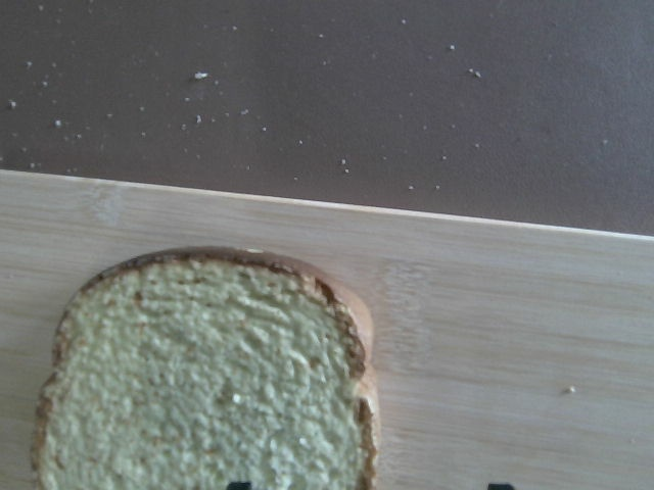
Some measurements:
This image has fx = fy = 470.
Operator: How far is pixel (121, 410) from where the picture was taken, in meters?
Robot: 0.136 m
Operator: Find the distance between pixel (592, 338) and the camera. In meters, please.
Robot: 0.143 m
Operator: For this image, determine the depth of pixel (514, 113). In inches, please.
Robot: 6.8 in
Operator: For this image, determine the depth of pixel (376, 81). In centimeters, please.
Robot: 17.9 cm
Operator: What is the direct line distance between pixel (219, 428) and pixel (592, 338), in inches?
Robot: 4.5 in
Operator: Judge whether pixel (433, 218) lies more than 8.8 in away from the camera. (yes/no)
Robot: No
